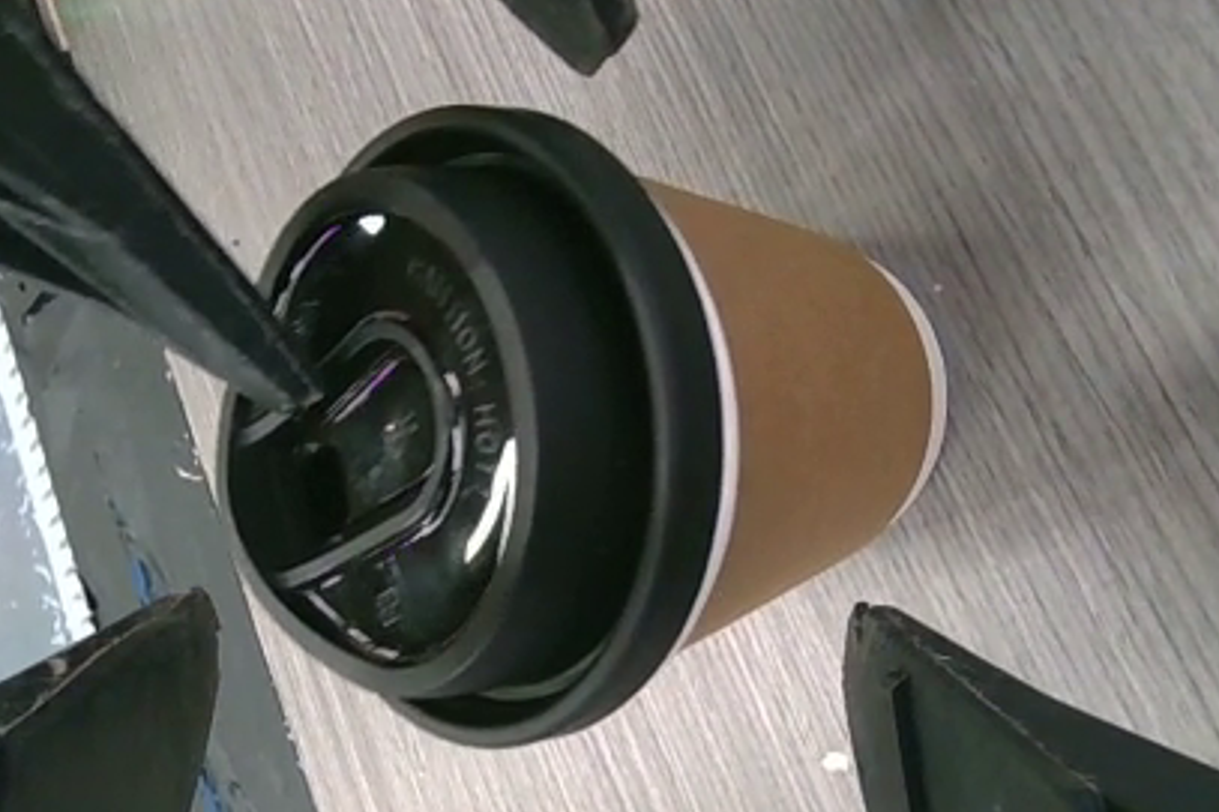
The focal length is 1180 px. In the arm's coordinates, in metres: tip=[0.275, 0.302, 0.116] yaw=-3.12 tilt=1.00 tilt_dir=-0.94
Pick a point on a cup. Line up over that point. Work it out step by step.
Cup: pixel (621, 406)
Where the gripper would land: (521, 628)
Gap right in the image ≈ 0.014 m
Gap up in the image ≈ 0.029 m
Image right, in the arm's axes = (cos(yaw), sin(yaw)) = (cos(-3.12), sin(-3.12)) = (-1.000, -0.022)
Image up, in the arm's axes = (-sin(yaw), cos(yaw)) = (0.022, -1.000)
Move = gap right · image right + gap up · image up = 0.014 · (-1.000, -0.022) + 0.029 · (0.022, -1.000) = (-0.013, -0.029) m
Goal = tip + move = (0.275, 0.302) + (-0.013, -0.029) = (0.262, 0.273) m
Length of the move = √((-0.013)² + (-0.029)²) = 0.032 m
Lined up to begin with (within 0.02 m)? 0.032 ≥ 0.02, so no
